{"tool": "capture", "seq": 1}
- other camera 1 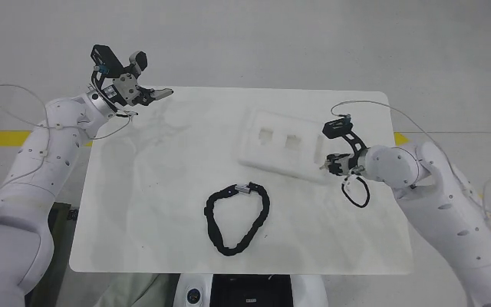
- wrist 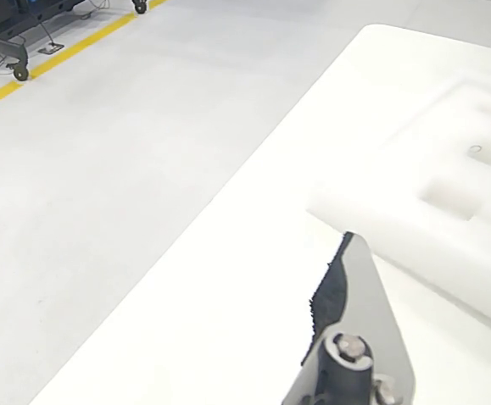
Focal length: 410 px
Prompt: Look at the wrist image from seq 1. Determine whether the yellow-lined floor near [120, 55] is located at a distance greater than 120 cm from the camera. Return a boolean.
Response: true

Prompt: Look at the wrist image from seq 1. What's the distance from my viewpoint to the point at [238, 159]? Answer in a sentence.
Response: I'd estimate 144 cm.

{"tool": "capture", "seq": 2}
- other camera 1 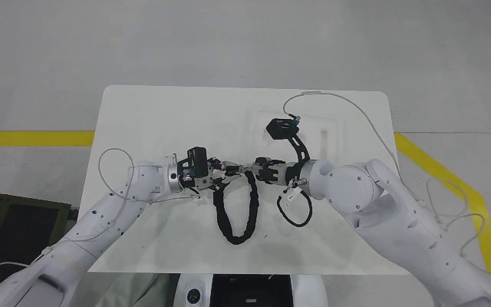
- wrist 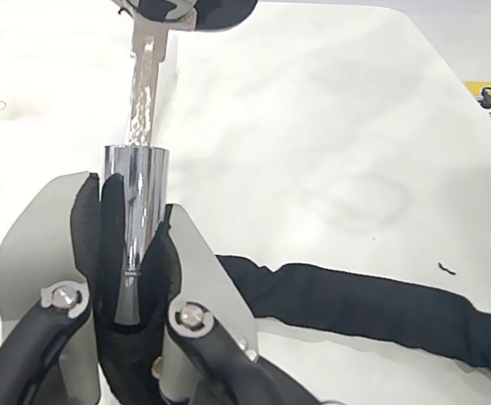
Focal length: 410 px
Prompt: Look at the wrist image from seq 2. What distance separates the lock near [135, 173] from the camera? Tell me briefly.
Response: Roughly 11 cm.

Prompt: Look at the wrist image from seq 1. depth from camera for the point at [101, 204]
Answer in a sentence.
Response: It's about 123 cm away.

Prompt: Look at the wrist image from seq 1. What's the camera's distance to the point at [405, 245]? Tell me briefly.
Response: Close to 39 cm.

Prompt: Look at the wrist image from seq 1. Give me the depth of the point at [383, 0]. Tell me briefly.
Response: Somewhere near 259 cm.

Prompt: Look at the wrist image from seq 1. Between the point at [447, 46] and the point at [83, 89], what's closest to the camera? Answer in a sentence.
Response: The point at [447, 46] is closer.

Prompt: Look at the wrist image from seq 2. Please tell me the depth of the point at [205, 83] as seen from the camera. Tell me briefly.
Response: Roughly 41 cm.

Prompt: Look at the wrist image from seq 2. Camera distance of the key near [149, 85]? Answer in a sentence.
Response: It's 12 cm away.

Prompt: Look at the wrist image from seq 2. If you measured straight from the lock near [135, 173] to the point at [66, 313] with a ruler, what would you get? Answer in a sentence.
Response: It comes to 5 cm.

